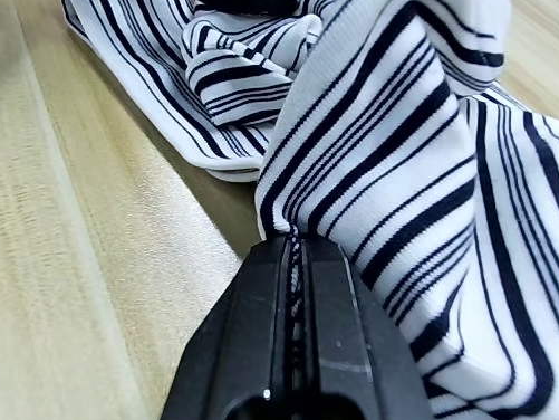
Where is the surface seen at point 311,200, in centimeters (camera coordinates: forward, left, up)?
(9.2, -0.9, 0.3)

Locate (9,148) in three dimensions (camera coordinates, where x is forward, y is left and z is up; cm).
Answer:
(13.0, 9.7, 2.2)

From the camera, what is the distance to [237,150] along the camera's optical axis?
137mm

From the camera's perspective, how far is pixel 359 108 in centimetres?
8.4

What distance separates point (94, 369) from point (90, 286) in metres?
0.024

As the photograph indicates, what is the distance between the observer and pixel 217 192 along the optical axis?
131mm

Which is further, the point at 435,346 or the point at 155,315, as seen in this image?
the point at 155,315

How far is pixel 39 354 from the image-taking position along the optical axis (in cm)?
9.0

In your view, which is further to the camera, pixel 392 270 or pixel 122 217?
pixel 122 217

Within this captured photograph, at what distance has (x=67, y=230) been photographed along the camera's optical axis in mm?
114

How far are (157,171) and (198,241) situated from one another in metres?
0.034

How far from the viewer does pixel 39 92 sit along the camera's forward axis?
14.7cm

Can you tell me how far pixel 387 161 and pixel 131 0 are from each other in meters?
0.156

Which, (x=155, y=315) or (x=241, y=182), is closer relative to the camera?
(x=155, y=315)

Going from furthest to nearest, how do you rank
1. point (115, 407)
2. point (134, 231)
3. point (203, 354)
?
1. point (134, 231)
2. point (115, 407)
3. point (203, 354)

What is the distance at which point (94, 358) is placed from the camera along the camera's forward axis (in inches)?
3.57

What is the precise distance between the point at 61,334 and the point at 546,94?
297 millimetres

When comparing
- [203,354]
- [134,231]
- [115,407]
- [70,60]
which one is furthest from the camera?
[70,60]

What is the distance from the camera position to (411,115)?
80mm

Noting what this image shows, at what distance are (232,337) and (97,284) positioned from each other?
0.063 m

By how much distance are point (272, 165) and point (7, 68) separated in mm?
132

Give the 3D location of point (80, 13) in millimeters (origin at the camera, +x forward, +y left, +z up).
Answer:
(163, 89, 88)

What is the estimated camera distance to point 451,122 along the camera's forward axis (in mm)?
79
